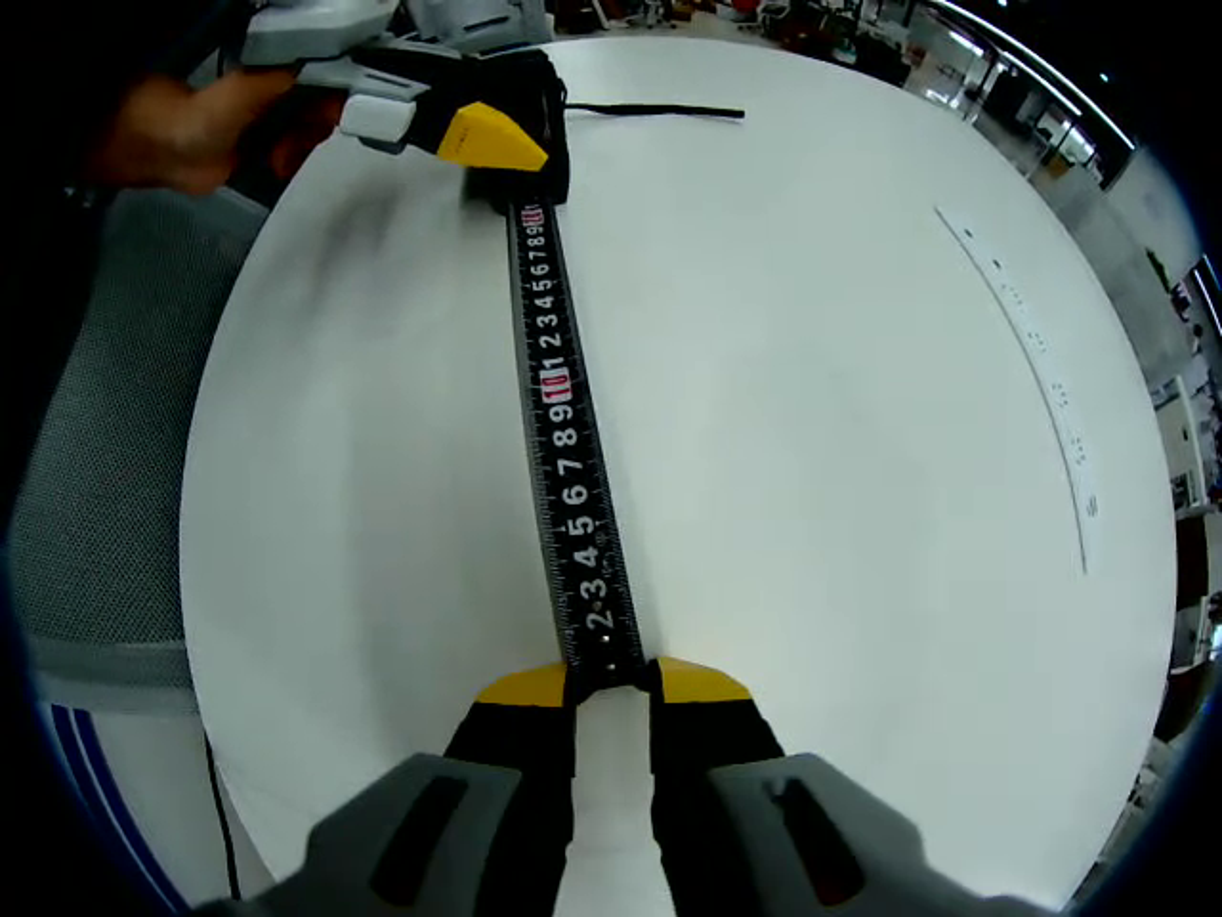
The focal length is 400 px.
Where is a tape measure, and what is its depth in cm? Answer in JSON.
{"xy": [579, 535], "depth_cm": 11.8}
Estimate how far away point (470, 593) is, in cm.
13.2
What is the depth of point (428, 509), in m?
0.140
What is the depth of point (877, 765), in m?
0.109
